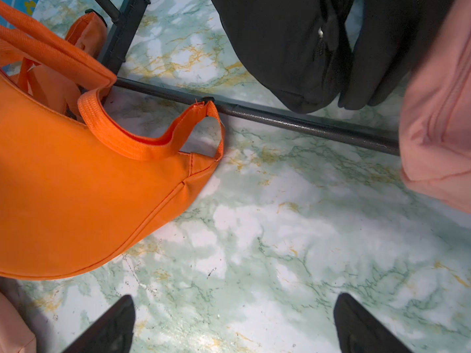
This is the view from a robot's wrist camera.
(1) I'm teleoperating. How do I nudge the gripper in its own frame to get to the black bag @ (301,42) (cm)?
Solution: 4.7 centimeters right, 10.0 centimeters up, 11.1 centimeters forward.
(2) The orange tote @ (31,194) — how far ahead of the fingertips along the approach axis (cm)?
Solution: Approximately 10.1 centimeters.
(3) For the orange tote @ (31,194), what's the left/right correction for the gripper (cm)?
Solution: 17.3 centimeters left.
